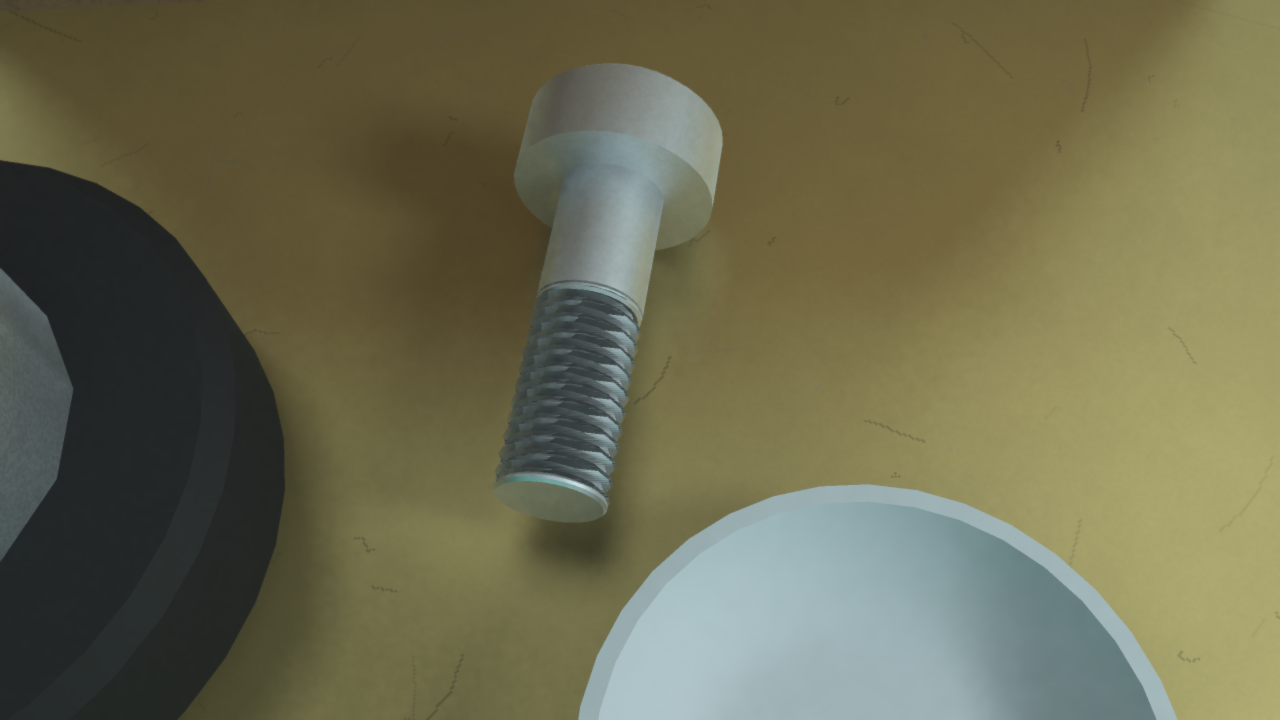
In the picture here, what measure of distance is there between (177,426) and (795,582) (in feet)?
0.337

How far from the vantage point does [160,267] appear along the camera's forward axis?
19.3 centimetres

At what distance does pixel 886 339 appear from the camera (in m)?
0.223

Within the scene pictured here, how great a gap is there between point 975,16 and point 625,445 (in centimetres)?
13.2

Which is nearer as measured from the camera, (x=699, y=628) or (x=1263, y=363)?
(x=699, y=628)

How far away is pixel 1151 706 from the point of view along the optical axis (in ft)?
0.562

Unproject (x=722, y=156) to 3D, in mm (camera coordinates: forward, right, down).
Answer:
(245, 18, -43)

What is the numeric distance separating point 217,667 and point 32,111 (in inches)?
5.45

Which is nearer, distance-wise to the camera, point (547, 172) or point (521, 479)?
point (521, 479)

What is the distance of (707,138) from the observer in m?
0.212

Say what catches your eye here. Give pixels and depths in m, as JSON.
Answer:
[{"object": "bolt", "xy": [597, 268], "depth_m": 0.199}]

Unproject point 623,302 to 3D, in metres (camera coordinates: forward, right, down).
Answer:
(0.199, -0.003, -0.010)

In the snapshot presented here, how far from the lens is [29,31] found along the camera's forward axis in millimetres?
265

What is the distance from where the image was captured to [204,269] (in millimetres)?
234

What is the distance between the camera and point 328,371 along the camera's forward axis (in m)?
0.223

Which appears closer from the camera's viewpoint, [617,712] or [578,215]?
[617,712]

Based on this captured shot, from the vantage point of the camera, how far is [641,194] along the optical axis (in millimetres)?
208

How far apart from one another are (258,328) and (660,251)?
0.081 meters
